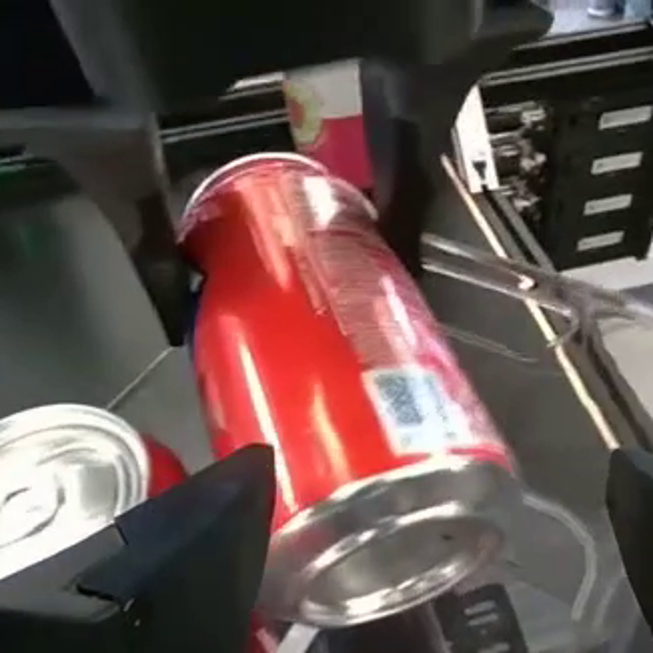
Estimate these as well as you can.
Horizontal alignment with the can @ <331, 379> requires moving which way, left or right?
Left

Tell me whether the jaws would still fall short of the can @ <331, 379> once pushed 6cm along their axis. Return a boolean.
False

